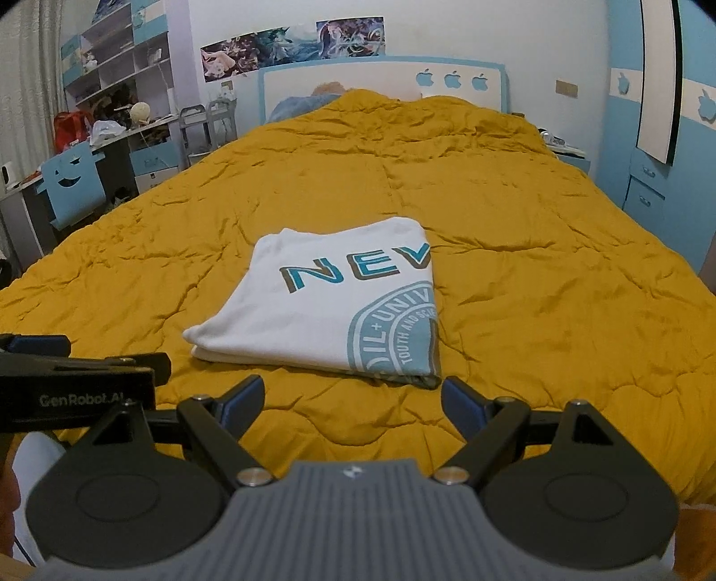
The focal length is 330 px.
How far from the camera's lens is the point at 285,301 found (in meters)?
0.367

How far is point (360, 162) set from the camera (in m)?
1.007

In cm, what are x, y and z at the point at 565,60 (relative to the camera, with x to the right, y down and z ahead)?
(134.2, -154.1, 137.9)

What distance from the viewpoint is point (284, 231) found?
549 mm

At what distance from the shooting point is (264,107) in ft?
6.264

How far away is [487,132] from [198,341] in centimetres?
151.3

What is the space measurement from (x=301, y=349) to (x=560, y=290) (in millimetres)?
330

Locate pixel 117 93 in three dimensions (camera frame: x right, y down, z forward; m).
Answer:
(-2.002, -1.773, 1.883)

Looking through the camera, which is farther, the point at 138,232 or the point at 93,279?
the point at 138,232

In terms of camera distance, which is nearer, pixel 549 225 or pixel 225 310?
pixel 225 310

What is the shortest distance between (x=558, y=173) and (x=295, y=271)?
3.206 ft

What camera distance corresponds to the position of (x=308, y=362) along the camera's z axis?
1.000 feet

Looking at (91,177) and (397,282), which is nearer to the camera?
(397,282)

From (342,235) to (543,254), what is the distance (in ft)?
1.079

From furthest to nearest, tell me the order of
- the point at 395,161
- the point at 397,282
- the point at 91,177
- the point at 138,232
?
1. the point at 91,177
2. the point at 395,161
3. the point at 138,232
4. the point at 397,282

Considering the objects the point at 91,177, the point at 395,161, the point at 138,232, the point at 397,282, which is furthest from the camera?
the point at 91,177

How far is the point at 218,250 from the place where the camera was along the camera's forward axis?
569 mm

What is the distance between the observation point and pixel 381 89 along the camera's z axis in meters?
1.752

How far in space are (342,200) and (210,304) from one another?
16.27 inches

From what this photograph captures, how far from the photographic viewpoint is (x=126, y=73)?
64.81 inches

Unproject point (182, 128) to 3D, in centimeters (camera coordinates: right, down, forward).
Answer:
(-106.5, -108.2, 168.3)

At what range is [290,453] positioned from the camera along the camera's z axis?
237 millimetres

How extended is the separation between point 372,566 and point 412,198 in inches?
28.78
